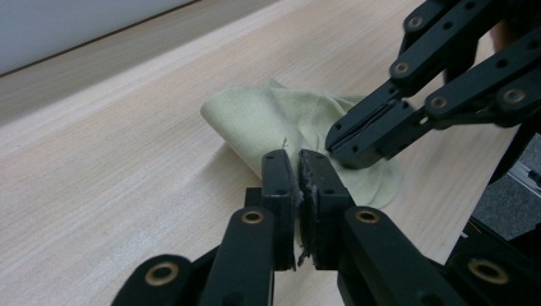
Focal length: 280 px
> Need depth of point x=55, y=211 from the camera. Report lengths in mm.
124 millimeters
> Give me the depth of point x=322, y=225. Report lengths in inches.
2.7 inches
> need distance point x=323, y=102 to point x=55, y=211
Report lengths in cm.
14.1 centimeters
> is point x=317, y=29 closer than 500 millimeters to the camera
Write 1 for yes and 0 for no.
1
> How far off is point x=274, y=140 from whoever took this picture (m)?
0.105 meters
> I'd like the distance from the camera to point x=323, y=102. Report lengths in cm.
15.4 centimeters
